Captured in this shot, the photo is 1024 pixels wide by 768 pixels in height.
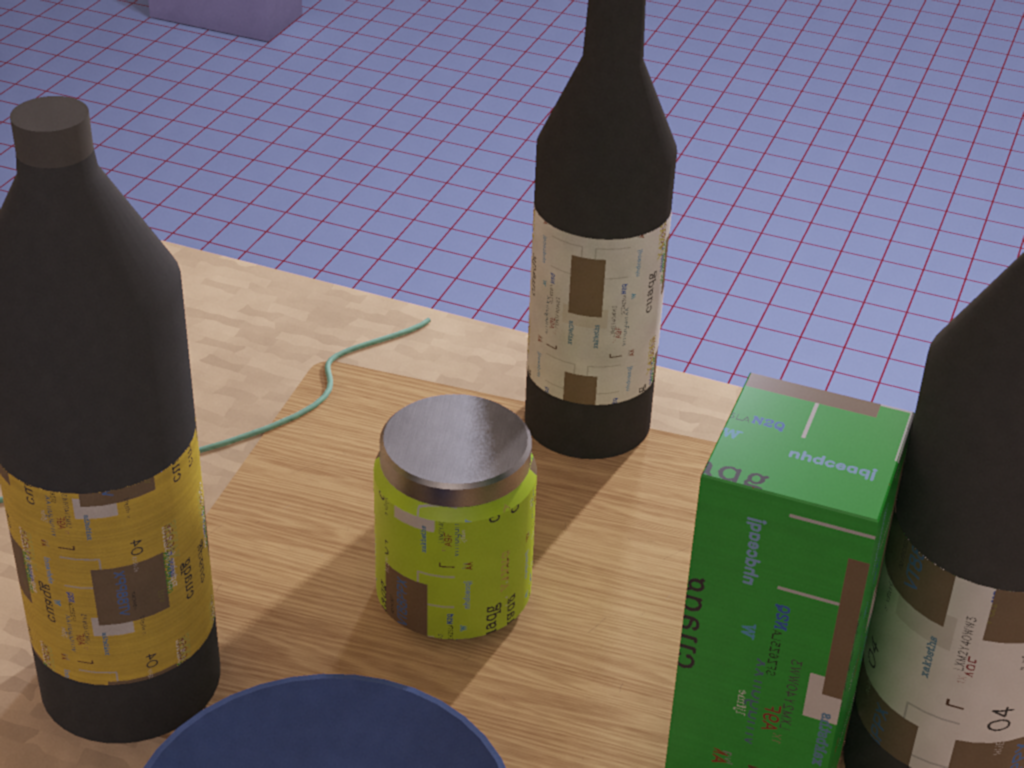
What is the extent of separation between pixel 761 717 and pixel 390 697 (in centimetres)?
17.3

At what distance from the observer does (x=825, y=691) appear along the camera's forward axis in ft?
2.332

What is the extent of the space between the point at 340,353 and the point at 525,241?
140.6 cm

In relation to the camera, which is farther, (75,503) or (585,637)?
(585,637)

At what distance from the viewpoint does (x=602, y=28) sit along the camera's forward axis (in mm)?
864

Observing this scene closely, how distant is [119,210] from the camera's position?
27.01 inches

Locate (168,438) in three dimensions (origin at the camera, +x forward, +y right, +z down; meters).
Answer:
(0.730, -0.147, 0.023)

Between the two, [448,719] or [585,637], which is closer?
[448,719]

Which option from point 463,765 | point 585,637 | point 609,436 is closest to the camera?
point 463,765

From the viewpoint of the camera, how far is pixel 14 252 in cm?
67.4

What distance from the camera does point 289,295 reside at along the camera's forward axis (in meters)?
1.128

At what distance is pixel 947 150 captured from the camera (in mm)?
2720

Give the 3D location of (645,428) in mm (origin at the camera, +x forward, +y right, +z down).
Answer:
(1009, 79, 26)

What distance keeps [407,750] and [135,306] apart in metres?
0.246

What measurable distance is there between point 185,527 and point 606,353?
0.938 feet

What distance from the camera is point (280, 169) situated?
8.552 feet

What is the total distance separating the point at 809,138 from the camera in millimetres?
2739
